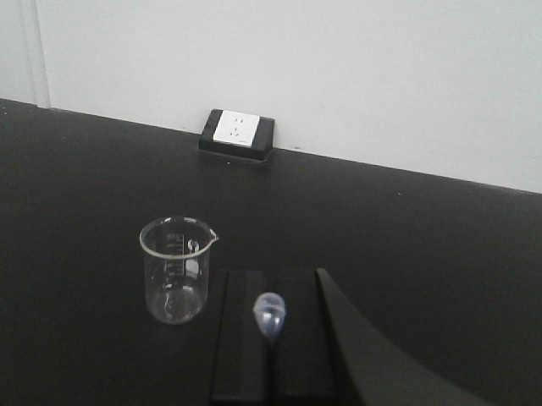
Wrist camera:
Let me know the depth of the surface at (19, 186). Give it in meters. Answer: 0.679 meters
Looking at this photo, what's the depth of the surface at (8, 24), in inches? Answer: 38.1 inches
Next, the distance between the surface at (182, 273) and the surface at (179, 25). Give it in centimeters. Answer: 64.2 centimeters
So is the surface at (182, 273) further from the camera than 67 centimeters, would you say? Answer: No
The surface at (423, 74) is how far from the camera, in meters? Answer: 0.833 meters
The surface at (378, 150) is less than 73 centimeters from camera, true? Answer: No
